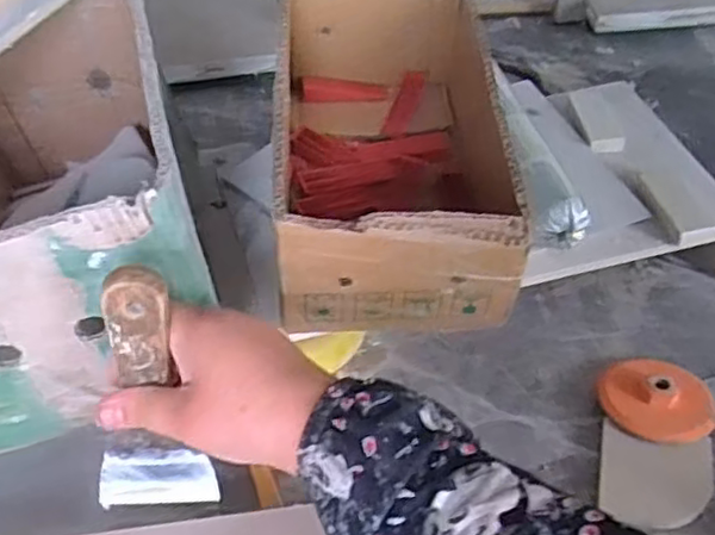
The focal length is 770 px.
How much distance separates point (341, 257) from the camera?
44.3 centimetres

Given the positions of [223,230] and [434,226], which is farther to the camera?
[223,230]

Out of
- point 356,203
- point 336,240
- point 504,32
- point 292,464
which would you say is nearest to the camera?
point 292,464

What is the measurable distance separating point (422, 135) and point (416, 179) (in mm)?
60

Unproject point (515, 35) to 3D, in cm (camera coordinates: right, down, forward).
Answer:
(18.1, -26.7, 87.9)

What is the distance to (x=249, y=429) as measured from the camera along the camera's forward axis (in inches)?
14.56

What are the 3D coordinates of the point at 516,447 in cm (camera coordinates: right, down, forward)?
(10.9, 12.3, 53.5)

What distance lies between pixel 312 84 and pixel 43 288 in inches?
12.42

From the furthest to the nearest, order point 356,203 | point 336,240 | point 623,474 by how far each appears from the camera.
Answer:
point 356,203 > point 623,474 > point 336,240

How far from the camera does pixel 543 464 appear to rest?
1.730 ft

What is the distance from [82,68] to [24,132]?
0.08 meters

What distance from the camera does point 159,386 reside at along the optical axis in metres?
0.40

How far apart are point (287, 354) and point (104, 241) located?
0.11 metres

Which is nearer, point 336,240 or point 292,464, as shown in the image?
point 292,464

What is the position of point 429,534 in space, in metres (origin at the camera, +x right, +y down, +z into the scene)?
(0.030, 0.112, 0.329)

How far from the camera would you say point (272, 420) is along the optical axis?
367 mm

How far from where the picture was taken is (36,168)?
2.084ft

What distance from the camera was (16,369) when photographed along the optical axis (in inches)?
17.30

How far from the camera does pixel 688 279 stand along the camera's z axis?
62.2cm

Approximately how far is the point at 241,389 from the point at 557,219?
0.27 metres

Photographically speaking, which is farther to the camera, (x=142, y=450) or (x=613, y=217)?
(x=613, y=217)

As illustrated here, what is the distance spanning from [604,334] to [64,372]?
0.39 meters

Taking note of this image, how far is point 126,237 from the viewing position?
15.50 inches
